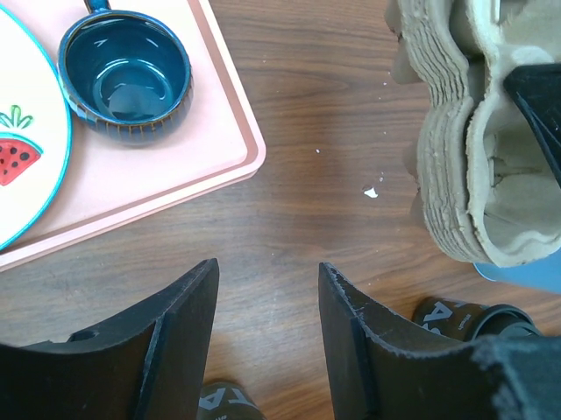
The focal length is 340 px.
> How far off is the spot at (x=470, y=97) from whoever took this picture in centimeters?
19.1
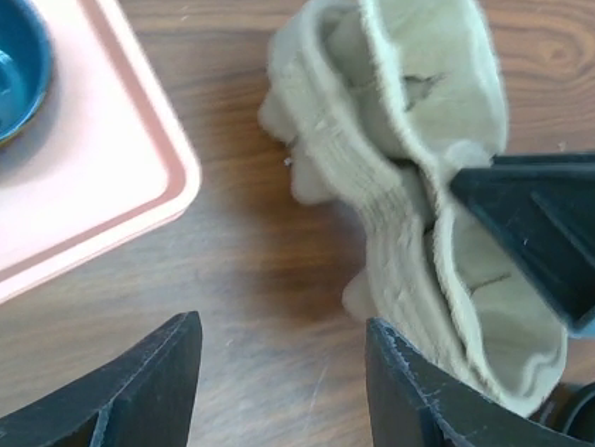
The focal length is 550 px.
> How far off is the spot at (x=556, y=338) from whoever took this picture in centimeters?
26.3
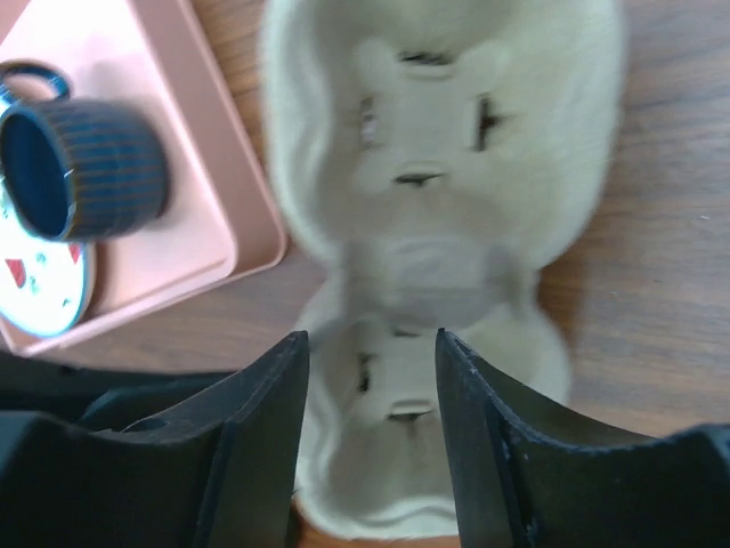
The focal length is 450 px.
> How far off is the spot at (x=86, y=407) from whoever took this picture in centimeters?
17.3
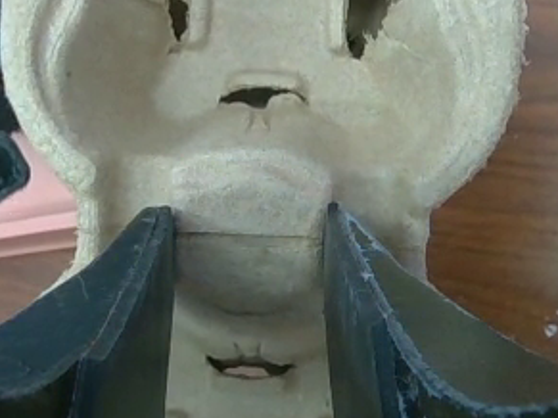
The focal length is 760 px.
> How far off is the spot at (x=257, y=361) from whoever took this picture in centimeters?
18.5
